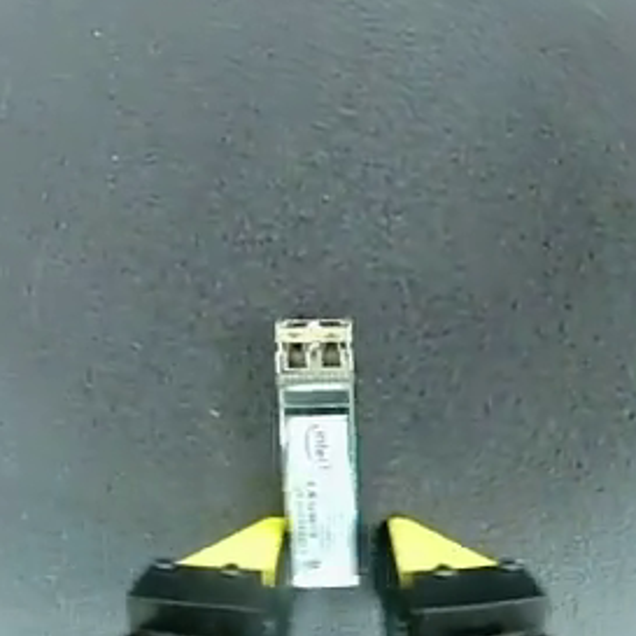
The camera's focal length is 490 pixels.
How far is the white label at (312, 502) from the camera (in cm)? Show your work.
True size ≈ 1.4 cm
Endpoints: (287, 502), (355, 502)
Size in pixels = 355 - 287 = 68 px
Distance = focal length × true size / size in pixels = 490 × 1.4 / 68 = 10.1 cm
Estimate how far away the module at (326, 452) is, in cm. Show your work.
True size ≈ 1.4 cm
Endpoints: (283, 454), (355, 452)
Size in pixels = √((355 - 283)² + (454 - 452)²) = 72 px
Distance = focal length × true size / size in pixels = 490 × 1.4 / 72 = 9.5 cm
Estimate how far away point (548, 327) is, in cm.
9.5
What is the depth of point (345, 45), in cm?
9.2
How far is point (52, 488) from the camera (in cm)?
9.8
